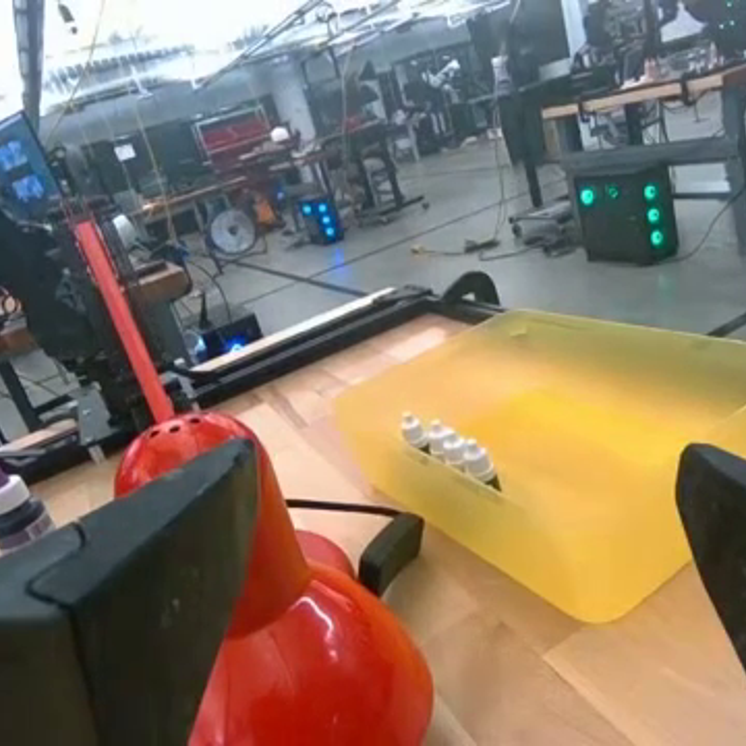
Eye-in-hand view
Relative to the end effector, the yellow plastic tray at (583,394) falls on the right.
In camera coordinates, the yellow plastic tray has a depth of 51.3 centimetres.
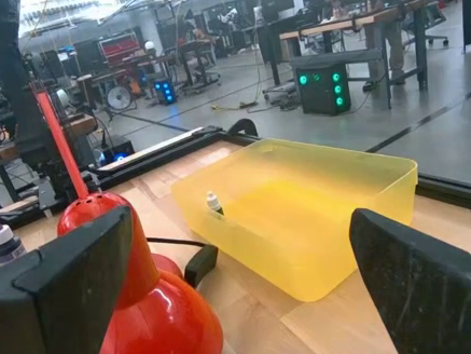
Relative to the end effector, the yellow plastic tray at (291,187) falls on the right.
In camera coordinates, the yellow plastic tray has a depth of 52.4 centimetres.
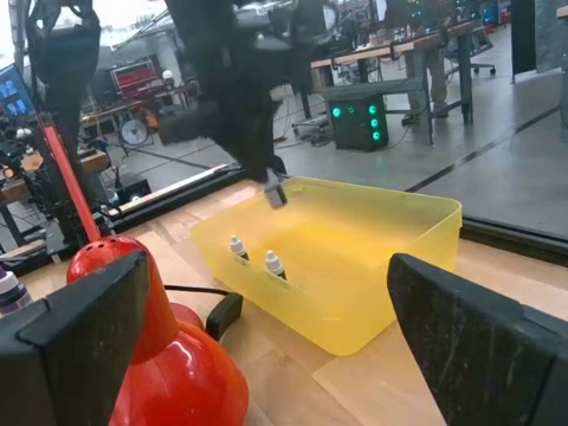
Relative to the end effector, the yellow plastic tray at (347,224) falls on the right.
In camera coordinates, the yellow plastic tray has a depth of 49.2 centimetres.
